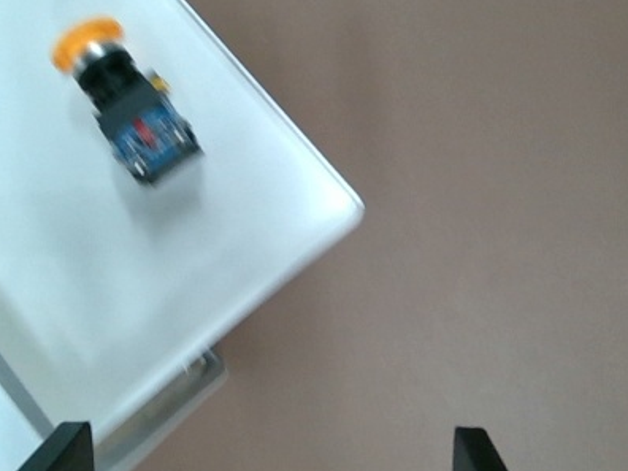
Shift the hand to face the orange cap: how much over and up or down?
The offset is 9.5 cm to the left and 13.6 cm up.

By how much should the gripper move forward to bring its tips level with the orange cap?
Roughly 15.7 cm ahead of the tips.

